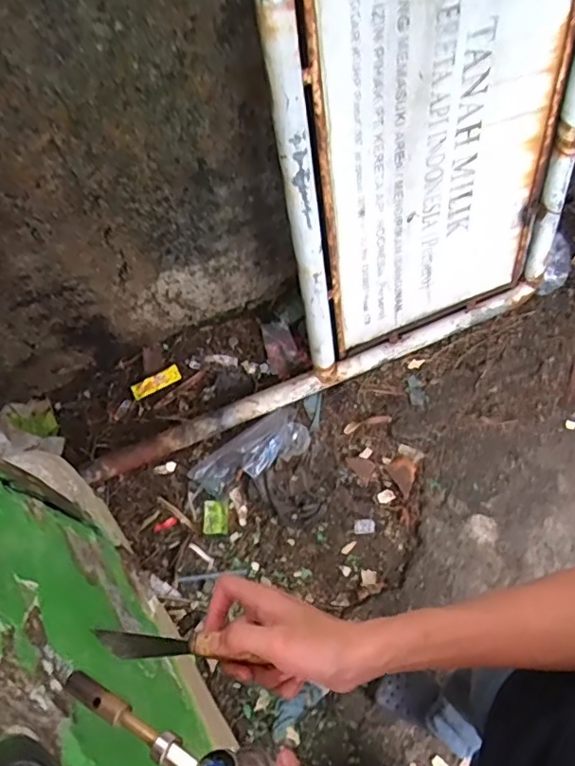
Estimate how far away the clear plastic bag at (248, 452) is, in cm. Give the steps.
Endpoints: (193, 484), (302, 424)
Actual size ≈ 31.1 cm
Apparent size = √((302 - 193)² + (484 - 424)²) = 124 px
Focal length ≈ 570 px
Distance from the camera = focal length × actual size / apparent size = 570 × 31.1 / 124 = 143.0 cm
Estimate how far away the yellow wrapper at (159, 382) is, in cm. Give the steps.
Endpoints: (132, 395), (179, 370)
Actual size ≈ 13.8 cm
Apparent size = √((179 - 132)² + (395 - 370)²) = 53 px
Distance from the camera = focal length × actual size / apparent size = 570 × 13.8 / 53 = 148.4 cm
